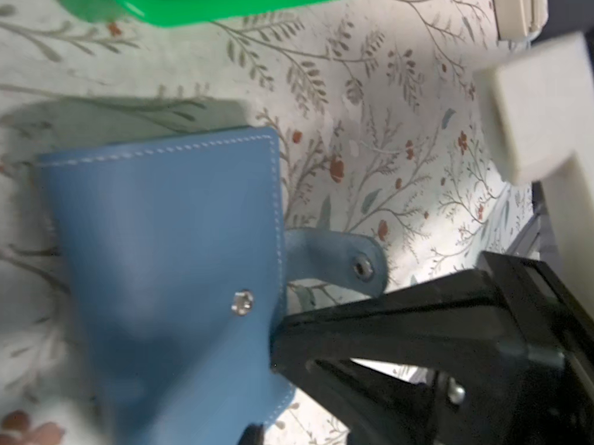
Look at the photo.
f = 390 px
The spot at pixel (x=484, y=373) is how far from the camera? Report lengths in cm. 11.0 centimetres.
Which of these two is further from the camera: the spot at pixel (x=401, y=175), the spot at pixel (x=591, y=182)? The spot at pixel (x=401, y=175).
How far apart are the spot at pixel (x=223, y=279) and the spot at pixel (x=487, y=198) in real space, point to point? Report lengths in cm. 33.8 centimetres.
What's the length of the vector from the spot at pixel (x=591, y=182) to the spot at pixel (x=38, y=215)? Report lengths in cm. 13.7 centimetres.
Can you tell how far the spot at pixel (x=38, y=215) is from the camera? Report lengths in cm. 10.2 centimetres.
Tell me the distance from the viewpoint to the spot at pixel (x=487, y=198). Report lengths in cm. 38.5 centimetres.
